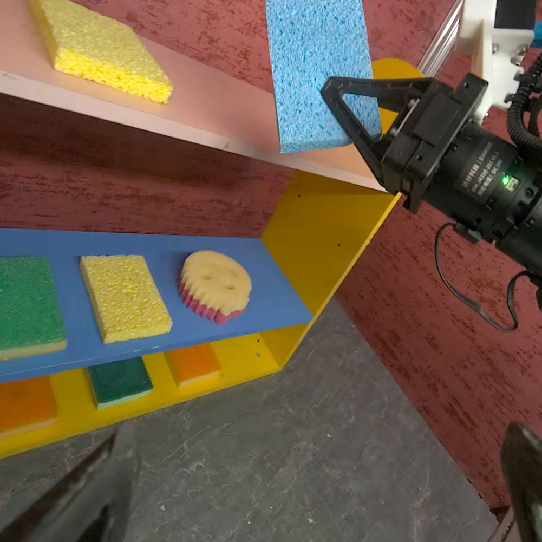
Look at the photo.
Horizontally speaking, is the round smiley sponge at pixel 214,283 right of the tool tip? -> no
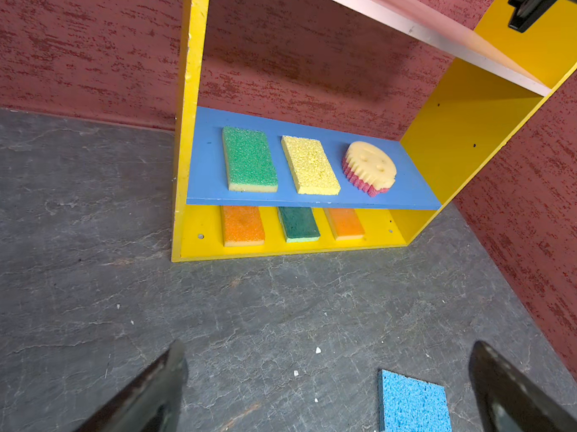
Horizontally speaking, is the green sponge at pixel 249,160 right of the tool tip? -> no
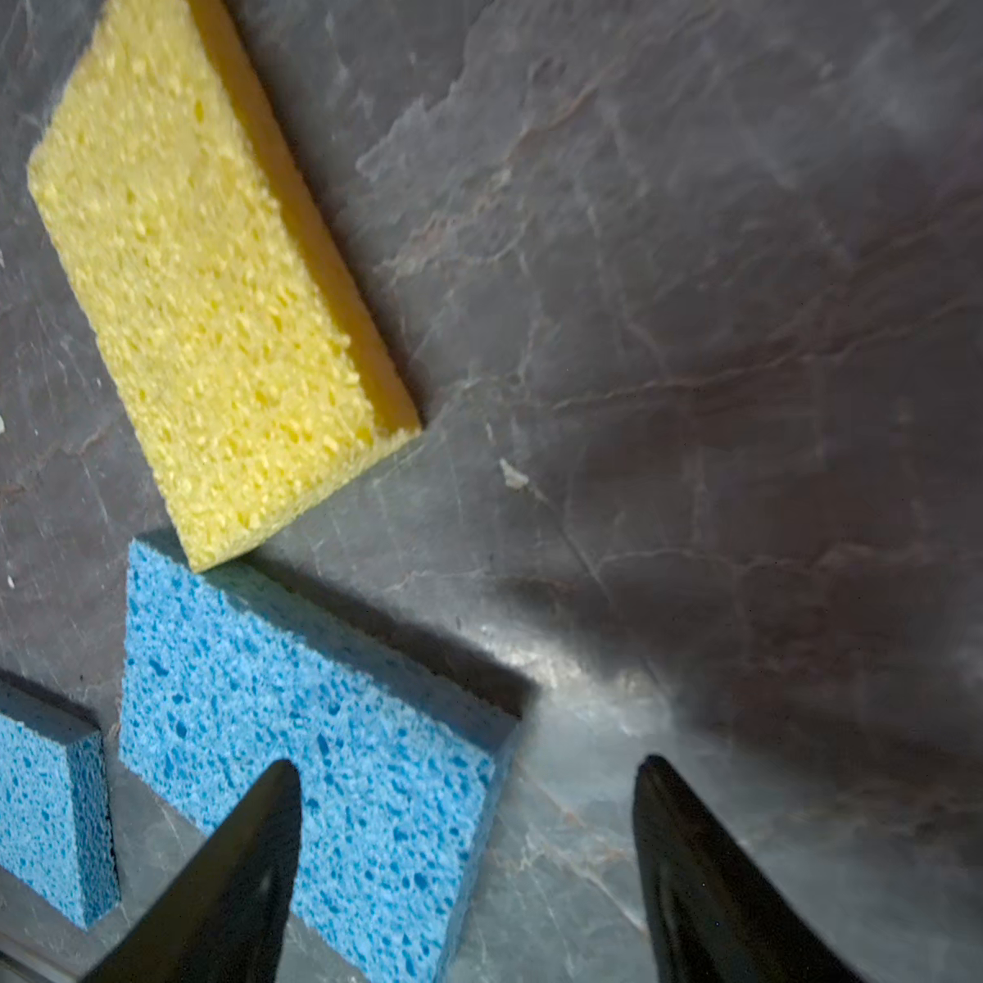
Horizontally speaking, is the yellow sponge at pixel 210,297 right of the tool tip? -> no
